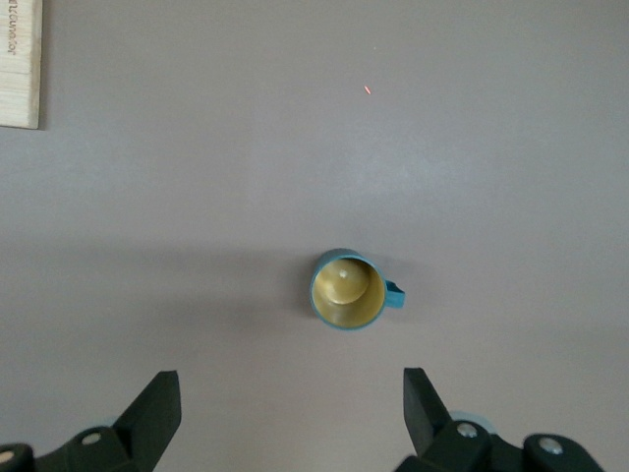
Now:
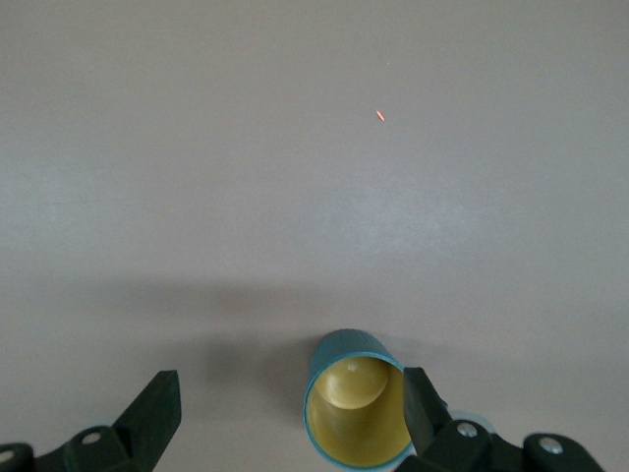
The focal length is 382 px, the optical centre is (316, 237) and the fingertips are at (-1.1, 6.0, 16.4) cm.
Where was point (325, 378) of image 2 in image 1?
[324, 283]
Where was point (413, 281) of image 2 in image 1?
[388, 215]
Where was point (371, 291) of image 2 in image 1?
[357, 222]
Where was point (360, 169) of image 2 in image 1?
[351, 131]
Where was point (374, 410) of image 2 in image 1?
[359, 303]
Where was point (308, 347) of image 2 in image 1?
[311, 261]
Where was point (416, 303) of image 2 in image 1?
[390, 230]
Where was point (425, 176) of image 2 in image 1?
[399, 136]
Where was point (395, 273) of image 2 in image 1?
[375, 209]
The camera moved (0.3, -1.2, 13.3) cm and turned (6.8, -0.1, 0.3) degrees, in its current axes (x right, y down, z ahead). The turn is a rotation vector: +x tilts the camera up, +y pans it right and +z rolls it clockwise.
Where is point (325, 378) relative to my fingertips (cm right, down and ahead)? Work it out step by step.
In image 1: (324, 283)
Lens distortion: small
Without the rotation = (324, 283) rotated by (-6.8, 0.1, -0.3) degrees = (325, 330)
Parallax in y = 330 - 378 = -48 px
Pixels from centre = 330 - 237 = 93 px
Depth = (focal length · move down - pixels from centre · move ahead) / parallax = (382 · (-1.2) - 93 · 13.3) / (-48) = (-458.4 - 1236.9) / (-48) = -1695.3 / (-48) = 35.3 cm
Right of the camera = (x - centre x) · depth / focal length = (325 - 316) · 35.3 / 382 = 0.8 cm
Down from the camera = (y - centre y) · depth / focal length = (378 - 237) · 35.3 / 382 = 13.0 cm
From the fingertips = (right, down, depth) - fingertips = (0.8, 13.0, 35.3) - (-1.1, 6.0, 16.4) = (1.9, 7.0, 18.9) cm
Between the fingers? no
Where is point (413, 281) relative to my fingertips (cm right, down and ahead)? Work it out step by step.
In image 1: (388, 215)
Lens distortion: small
Without the rotation = (388, 215) rotated by (-6.8, 0.1, -0.3) degrees = (389, 260)
Parallax in x = 389 - 413 = -24 px
Pixels from centre = 389 - 316 = 73 px
Depth = (focal length · move right - pixels from centre · move ahead) / parallax = (382 · 0.3 - 73 · 13.3) / (-24) = (114.6 - 970.9) / (-24) = -856.3 / (-24) = 35.7 cm
Right of the camera = (x - centre x) · depth / focal length = (413 - 316) · 35.7 / 382 = 9.1 cm
Down from the camera = (y - centre y) · depth / focal length = (281 - 237) · 35.7 / 382 = 4.1 cm
From the fingertips = (right, down, depth) - fingertips = (9.1, 4.1, 35.7) - (-1.1, 6.0, 16.4) = (10.2, -1.9, 19.3) cm
Between the fingers? no
